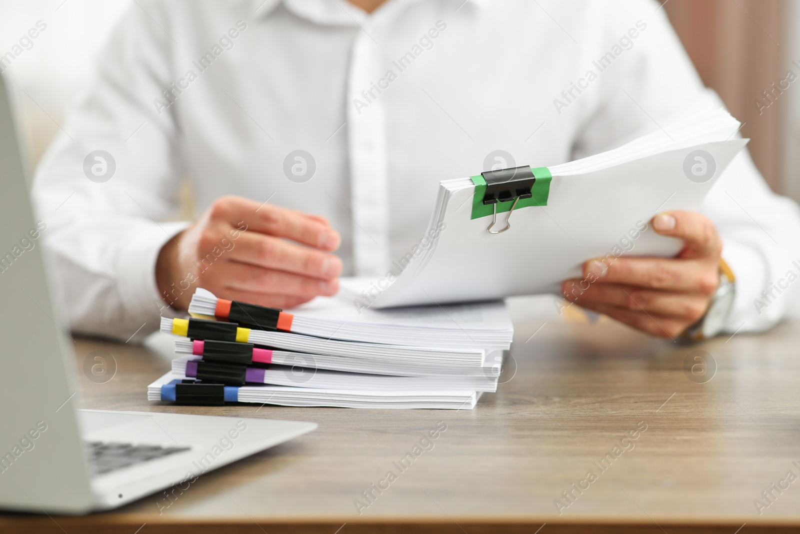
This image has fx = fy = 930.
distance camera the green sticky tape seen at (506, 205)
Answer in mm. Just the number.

610

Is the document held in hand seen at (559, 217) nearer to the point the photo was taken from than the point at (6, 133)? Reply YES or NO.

NO

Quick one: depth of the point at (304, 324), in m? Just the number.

0.627

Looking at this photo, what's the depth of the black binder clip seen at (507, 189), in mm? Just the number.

601

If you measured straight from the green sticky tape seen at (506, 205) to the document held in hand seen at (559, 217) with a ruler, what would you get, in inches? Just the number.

1.9

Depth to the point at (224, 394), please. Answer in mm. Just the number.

616

